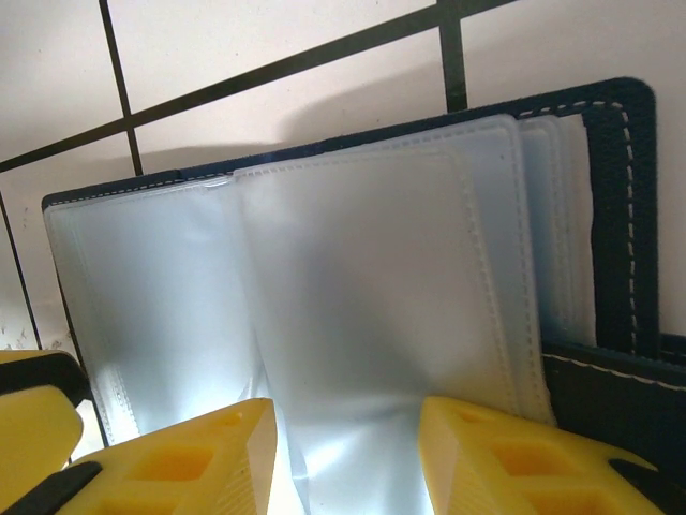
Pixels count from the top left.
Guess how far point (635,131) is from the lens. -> 6.5 cm
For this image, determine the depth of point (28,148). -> 16.2 cm
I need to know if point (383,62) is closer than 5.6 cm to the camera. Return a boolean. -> false
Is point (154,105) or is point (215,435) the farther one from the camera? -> point (154,105)
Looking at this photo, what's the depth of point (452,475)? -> 7.2 cm
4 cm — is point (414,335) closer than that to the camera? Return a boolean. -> false
